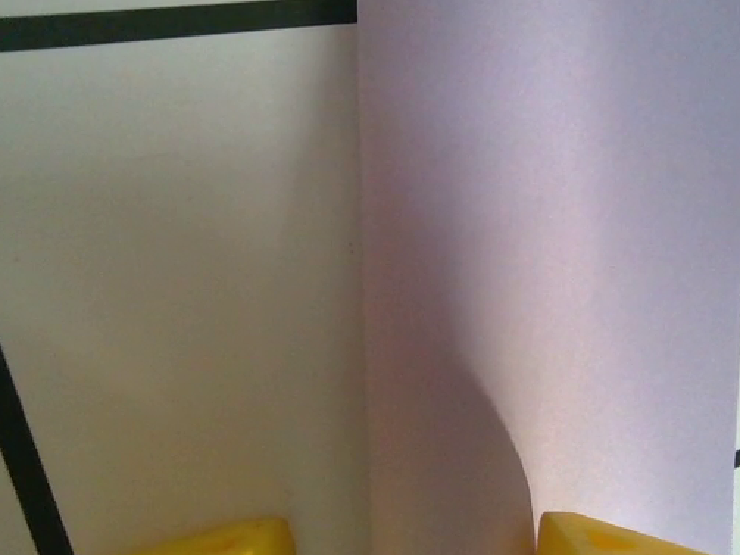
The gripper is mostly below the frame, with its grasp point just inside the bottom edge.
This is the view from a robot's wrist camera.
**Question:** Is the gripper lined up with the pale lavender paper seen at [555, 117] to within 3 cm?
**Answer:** no

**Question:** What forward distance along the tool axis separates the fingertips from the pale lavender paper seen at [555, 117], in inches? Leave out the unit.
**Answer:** 1.6

